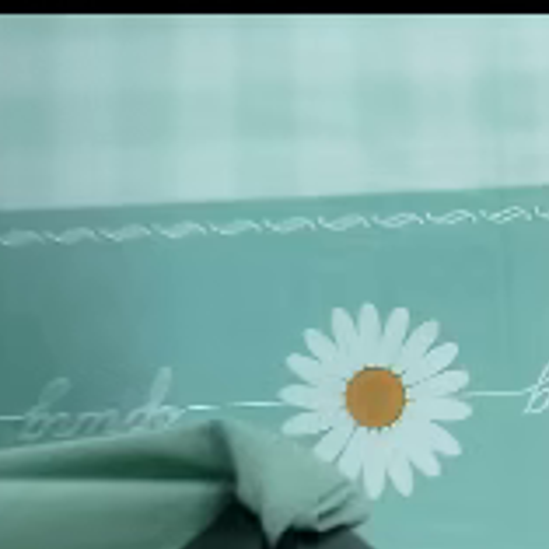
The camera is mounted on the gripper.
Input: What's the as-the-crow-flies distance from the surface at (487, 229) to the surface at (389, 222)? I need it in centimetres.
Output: approximately 6.6 cm
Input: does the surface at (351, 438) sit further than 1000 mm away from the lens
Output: no
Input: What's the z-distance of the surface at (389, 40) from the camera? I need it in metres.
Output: approximately 0.574 m
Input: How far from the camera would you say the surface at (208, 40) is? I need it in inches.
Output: approximately 22.5 in
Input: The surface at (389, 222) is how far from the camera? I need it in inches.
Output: approximately 21.2 in
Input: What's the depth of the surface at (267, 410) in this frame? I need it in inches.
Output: approximately 19.9 in
